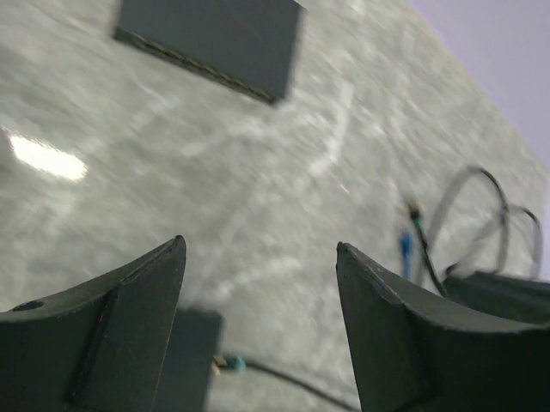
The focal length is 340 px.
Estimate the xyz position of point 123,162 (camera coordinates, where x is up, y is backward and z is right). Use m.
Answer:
(0.036, -0.267, -0.120)

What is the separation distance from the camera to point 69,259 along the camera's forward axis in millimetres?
247

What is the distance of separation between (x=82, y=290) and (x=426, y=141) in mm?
505

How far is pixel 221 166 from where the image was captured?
1.028 ft

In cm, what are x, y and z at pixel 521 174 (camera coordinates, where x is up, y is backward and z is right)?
(6.8, -67.8, 50.4)

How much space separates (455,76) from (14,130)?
22.86 inches

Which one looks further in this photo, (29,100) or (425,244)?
(425,244)

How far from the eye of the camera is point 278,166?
34.8 cm

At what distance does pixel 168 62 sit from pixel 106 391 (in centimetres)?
26.9

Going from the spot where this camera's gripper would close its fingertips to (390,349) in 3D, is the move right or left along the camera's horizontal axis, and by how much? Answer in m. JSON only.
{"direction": "right", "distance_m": 0.034}

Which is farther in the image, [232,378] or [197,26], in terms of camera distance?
[232,378]

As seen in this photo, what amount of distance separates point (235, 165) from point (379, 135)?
0.703ft

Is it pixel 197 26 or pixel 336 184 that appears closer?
pixel 197 26

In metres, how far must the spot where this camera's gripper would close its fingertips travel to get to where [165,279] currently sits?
0.04

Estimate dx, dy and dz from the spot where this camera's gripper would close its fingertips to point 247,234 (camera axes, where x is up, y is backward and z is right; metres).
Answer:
(-0.008, -0.180, -0.020)

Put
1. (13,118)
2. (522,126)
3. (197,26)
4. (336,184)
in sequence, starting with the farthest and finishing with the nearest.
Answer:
(522,126), (336,184), (197,26), (13,118)

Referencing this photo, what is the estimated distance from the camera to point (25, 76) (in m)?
0.23

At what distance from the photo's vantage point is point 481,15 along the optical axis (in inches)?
17.76

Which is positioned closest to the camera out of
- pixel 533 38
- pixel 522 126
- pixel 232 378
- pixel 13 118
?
pixel 13 118

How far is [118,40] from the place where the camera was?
0.862 feet

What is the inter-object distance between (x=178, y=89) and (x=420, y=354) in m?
0.28

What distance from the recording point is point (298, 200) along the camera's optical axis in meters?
0.36

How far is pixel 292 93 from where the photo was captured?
35.7 cm

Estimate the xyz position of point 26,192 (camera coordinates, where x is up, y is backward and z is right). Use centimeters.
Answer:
(1.1, -23.2, -17.3)

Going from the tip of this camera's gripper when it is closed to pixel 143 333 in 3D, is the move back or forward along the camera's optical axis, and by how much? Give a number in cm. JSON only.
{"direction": "back", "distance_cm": 4.7}

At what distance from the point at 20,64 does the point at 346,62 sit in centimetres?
32.2

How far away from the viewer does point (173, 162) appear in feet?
0.95
